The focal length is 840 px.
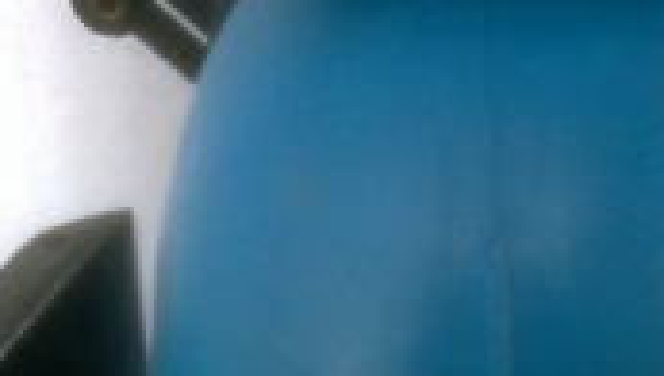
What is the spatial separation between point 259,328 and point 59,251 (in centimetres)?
3.9

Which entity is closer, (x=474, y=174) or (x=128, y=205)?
(x=474, y=174)

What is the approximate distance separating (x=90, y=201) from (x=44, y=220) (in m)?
0.017

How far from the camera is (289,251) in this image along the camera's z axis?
63 millimetres

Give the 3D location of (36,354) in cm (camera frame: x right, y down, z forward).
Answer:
(-2.8, 1.6, 7.8)

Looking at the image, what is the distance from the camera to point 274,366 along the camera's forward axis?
61 mm

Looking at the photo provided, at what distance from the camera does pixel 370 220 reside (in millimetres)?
61

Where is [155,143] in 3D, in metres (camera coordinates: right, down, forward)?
(-0.054, -0.013, 0.257)

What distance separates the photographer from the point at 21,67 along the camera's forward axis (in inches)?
10.07

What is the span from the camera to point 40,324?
0.079 metres

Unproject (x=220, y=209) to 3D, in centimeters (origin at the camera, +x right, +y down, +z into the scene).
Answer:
(-0.9, 0.2, 6.8)

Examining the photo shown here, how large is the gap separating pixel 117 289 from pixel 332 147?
4.6 cm

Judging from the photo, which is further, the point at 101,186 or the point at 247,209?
the point at 101,186

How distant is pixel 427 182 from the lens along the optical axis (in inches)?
2.40

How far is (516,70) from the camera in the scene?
64 millimetres

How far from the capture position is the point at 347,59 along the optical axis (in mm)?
67

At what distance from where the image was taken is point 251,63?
73 millimetres

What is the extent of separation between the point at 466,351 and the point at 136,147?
8.41 inches

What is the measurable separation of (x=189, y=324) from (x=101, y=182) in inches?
8.09

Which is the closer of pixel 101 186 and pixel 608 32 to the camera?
pixel 608 32
